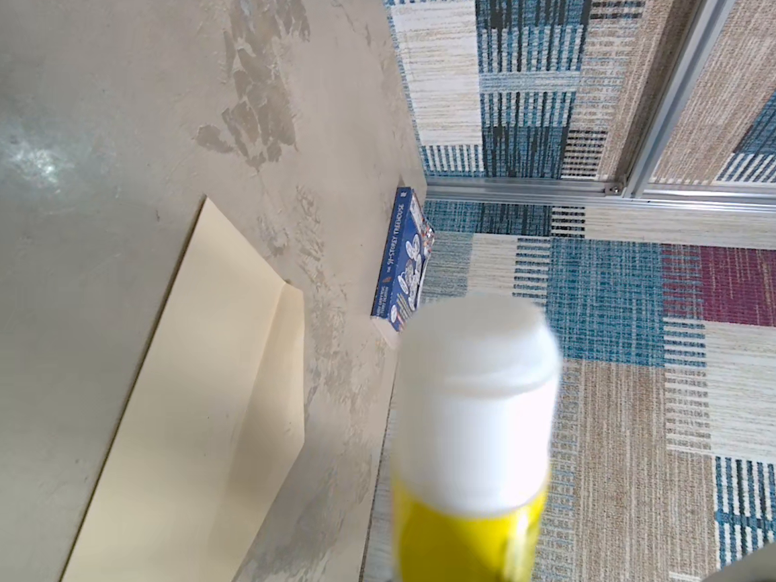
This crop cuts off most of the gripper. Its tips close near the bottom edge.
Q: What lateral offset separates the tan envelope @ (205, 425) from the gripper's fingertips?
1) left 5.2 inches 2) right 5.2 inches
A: 1
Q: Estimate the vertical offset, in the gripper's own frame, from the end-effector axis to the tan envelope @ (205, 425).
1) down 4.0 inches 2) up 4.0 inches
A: 1
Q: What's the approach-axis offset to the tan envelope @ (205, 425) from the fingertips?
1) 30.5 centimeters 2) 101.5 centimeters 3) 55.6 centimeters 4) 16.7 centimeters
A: 4
